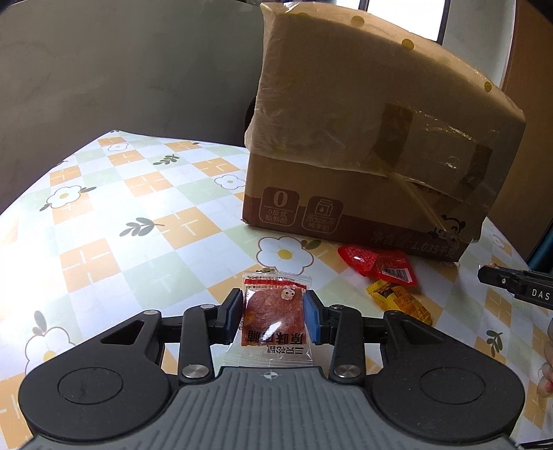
- real distance the tall taped cardboard box at <373, 145> to the red packet at <377, 265>: 11.6cm
- further back: the yellow packet at <399, 301> or the surface at <403, 104>: the yellow packet at <399, 301>
- camera range to the red packet at <377, 265>: 23.8cm
- lens-to-tall taped cardboard box at <373, 145> distance: 19.8cm
- farther from viewpoint the surface at <221, 380> vs the surface at <272, 60>: the surface at <272, 60>
